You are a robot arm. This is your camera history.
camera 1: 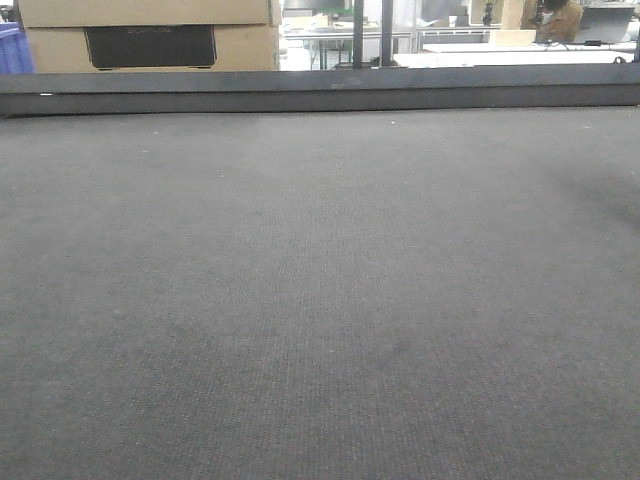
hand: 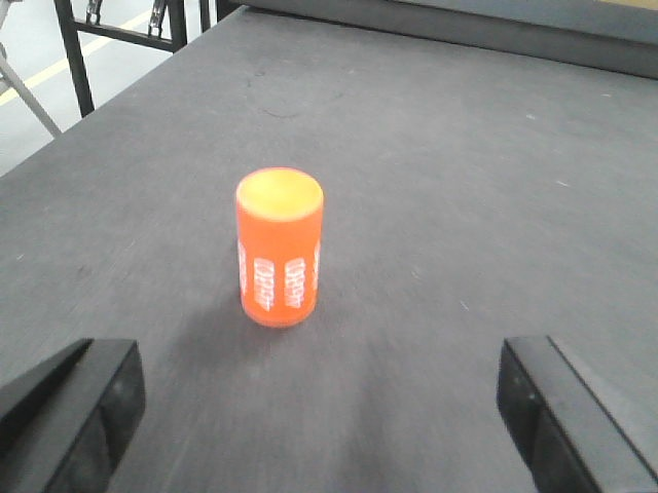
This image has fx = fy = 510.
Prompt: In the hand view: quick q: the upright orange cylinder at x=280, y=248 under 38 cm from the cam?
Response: yep

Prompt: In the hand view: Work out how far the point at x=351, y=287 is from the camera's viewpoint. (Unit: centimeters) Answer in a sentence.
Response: The point at x=351, y=287 sits about 32.2 cm away.

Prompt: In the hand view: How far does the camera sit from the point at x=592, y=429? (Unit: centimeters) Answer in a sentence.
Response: I'd estimate 8.2 cm.

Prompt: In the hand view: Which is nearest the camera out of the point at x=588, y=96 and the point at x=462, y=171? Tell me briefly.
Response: Looks like the point at x=462, y=171.

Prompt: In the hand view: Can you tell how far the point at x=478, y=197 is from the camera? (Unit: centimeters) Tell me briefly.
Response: Looks like 40.8 cm.

